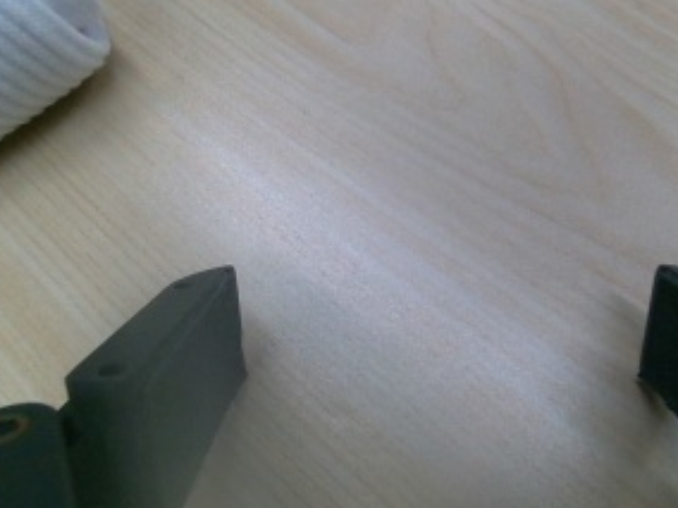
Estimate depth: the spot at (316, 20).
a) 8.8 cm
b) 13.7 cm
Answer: b)
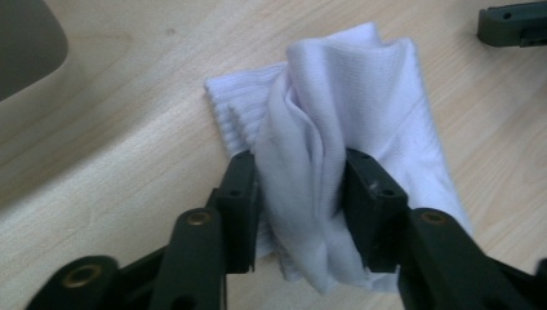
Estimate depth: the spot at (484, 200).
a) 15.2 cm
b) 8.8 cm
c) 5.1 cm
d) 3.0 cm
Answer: a)
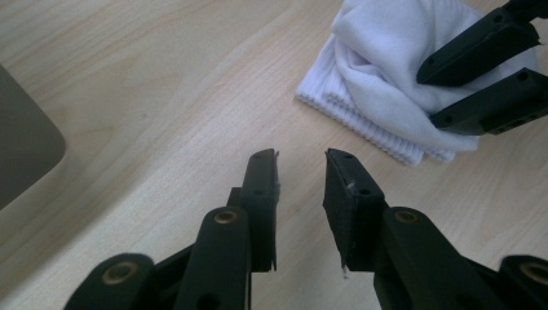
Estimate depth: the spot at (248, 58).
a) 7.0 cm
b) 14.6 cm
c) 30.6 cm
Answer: b)
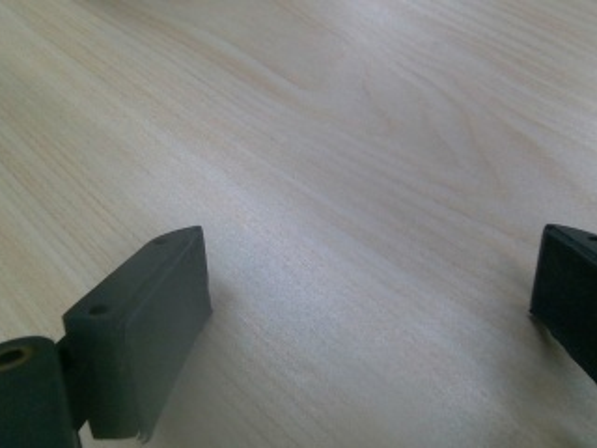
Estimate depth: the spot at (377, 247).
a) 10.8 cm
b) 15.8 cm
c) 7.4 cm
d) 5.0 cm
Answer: a)
